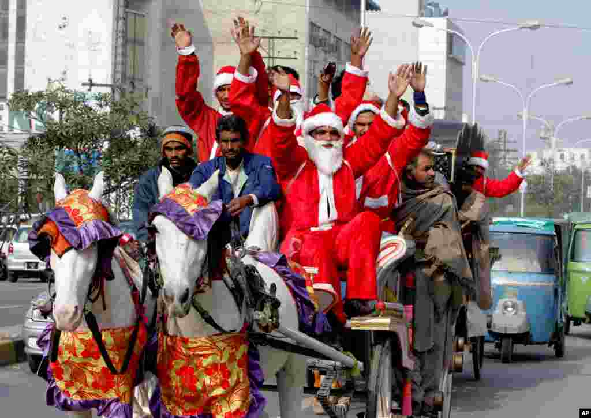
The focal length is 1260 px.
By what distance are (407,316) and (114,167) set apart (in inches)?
336

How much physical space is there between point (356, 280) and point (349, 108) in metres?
2.79

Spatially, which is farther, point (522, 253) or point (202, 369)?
point (522, 253)

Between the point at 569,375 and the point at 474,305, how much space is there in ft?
12.6

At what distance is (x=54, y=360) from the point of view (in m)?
6.20

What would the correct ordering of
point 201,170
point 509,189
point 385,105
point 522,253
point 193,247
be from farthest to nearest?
point 522,253
point 509,189
point 385,105
point 201,170
point 193,247

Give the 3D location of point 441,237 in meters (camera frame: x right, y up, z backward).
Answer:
(1.17, -0.23, -10.06)

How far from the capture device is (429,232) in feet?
33.2

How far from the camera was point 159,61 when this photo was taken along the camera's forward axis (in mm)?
60188

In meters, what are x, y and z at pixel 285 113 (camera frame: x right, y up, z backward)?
(-0.07, 0.63, -8.27)

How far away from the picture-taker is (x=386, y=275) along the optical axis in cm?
877

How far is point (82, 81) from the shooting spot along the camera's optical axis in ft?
182

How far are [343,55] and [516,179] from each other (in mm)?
63705

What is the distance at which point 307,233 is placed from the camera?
817 centimetres

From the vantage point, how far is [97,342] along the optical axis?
20.0 feet

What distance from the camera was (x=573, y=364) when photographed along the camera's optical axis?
1822 cm

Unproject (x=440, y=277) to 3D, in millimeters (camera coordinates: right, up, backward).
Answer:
(1183, -555, -10234)

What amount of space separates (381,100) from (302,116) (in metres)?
1.43

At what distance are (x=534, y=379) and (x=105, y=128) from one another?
6592 mm

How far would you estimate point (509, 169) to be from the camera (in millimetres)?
66750

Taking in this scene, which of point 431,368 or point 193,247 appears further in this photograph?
point 431,368

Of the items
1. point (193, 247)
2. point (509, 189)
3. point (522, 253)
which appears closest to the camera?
point (193, 247)

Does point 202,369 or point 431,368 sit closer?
point 202,369
